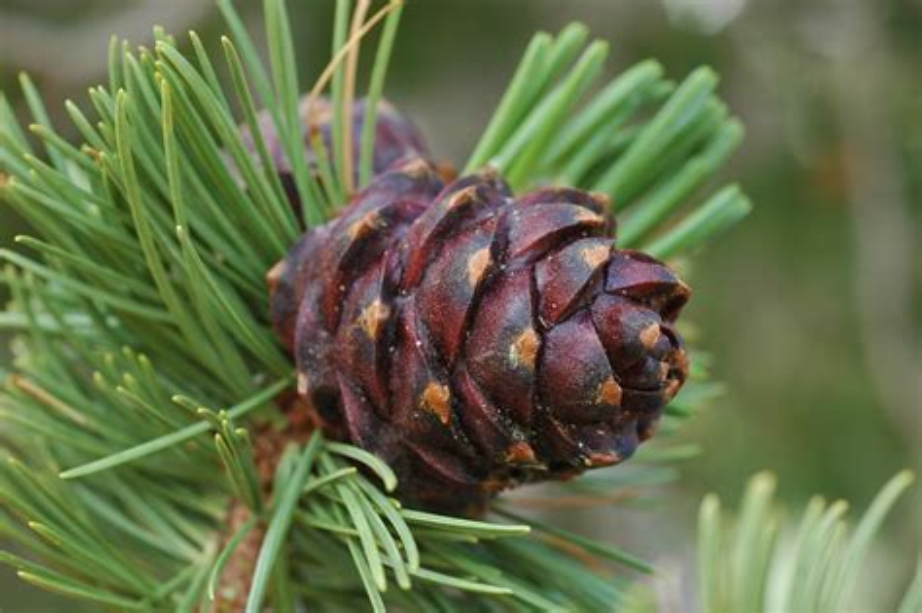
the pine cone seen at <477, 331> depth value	26.4 cm
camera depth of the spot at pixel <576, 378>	25.9 cm
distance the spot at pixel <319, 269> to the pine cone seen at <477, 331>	3.2 cm
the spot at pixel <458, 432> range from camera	26.7 cm
